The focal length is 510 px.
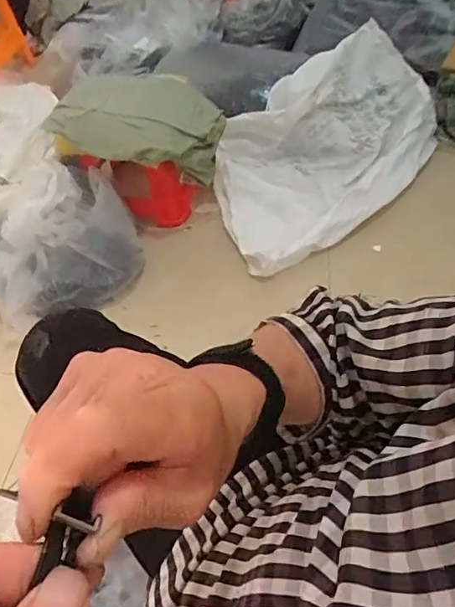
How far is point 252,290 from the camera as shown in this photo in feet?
4.176

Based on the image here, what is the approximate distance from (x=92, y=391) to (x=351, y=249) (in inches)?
46.89

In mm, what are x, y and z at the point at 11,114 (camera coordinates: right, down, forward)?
(-722, -632, 1684)

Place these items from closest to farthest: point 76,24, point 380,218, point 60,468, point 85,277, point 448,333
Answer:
point 60,468 < point 448,333 < point 85,277 < point 380,218 < point 76,24

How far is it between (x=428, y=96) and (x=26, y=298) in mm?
1286

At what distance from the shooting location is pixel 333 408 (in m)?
0.366

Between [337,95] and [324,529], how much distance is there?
4.326 feet

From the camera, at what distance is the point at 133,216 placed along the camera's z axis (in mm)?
1333

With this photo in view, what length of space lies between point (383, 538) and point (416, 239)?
4.112ft

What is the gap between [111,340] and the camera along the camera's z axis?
0.569 meters

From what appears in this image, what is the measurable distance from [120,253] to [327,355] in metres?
0.909

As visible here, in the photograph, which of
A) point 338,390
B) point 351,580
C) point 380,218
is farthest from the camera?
point 380,218

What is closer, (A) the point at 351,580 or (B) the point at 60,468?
(B) the point at 60,468

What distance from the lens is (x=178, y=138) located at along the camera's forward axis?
1171 millimetres

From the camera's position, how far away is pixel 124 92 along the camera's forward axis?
1.186 metres

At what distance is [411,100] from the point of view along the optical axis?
58.32 inches

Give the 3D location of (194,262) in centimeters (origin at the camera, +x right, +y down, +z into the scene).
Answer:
(-8.7, -10.9, 134.0)

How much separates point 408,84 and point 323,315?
1.368 meters

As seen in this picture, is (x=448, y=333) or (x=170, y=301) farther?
(x=170, y=301)

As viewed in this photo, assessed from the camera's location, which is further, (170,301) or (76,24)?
(76,24)

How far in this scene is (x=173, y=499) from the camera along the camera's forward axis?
0.624 ft

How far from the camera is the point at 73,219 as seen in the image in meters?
1.303

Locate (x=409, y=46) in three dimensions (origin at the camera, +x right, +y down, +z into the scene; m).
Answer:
(0.540, -0.764, 1.492)
